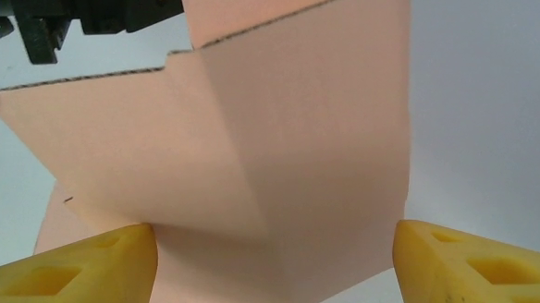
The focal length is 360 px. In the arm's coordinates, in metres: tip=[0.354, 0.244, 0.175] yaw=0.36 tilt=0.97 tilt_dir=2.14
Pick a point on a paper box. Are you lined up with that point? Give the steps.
Paper box: pixel (261, 149)
Where the gripper would land if it went straight down: (273, 239)
Offset right in the picture ~ 0.005 m (as if seen from straight overhead; perspective puts the point's pixel left of the landing spot)
Offset up in the picture ~ 0.016 m
Picture right, in the arm's axes = (cos(yaw), sin(yaw)) = (cos(0.36), sin(0.36)) = (0.936, 0.352)
Picture up, in the arm's axes = (-sin(yaw), cos(yaw)) = (-0.352, 0.936)
Move = offset right * picture right + offset up * picture up = 0.005 * (0.936, 0.352) + 0.016 * (-0.352, 0.936) = (-0.001, 0.017) m
New position = tip + move = (0.354, 0.244) + (-0.001, 0.017) = (0.353, 0.261) m
Distance to move = sqrt((-0.001)**2 + 0.017**2) = 0.017 m
Lined up (within 0.02 m)? 0.017 < 0.02, so yes
